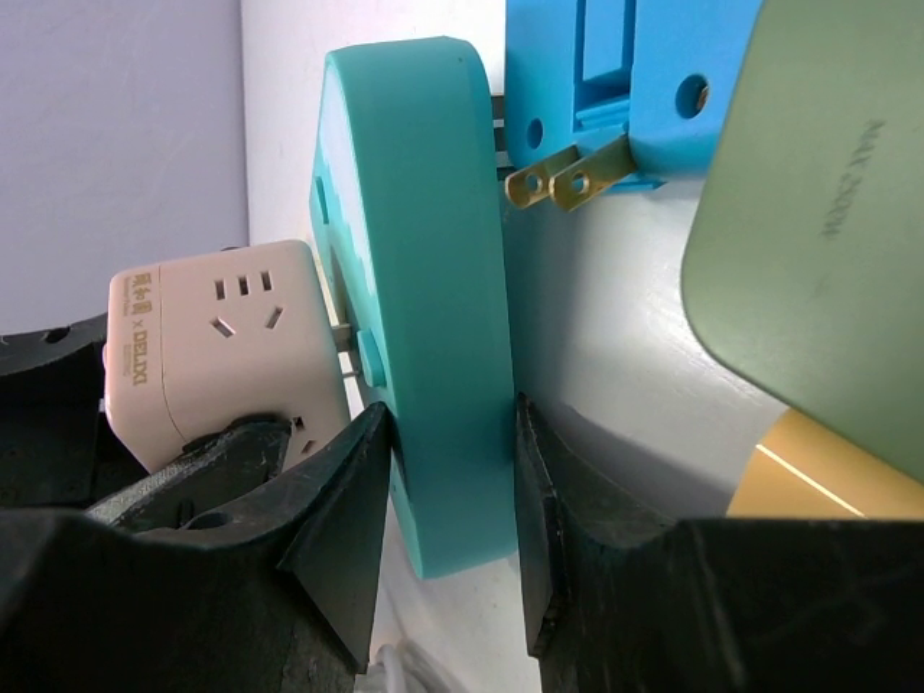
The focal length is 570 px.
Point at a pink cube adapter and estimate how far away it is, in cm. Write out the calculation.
Pixel: (218, 348)
Endpoints: (104, 385), (334, 344)
Apparent span = √((334 − 104)² + (385 − 344)²) = 234 px
Real span ≈ 5.6 cm
Depth = focal length × real span ÷ apparent span = 570 × 5.6 ÷ 234 = 13.6 cm
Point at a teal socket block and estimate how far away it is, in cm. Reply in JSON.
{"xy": [420, 289], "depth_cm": 12.0}
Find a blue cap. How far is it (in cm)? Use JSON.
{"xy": [621, 87], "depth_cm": 9.4}
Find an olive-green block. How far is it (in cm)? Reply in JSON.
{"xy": [809, 217], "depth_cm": 5.3}
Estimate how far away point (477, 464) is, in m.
0.140
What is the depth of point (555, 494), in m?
0.085
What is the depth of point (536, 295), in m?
0.145
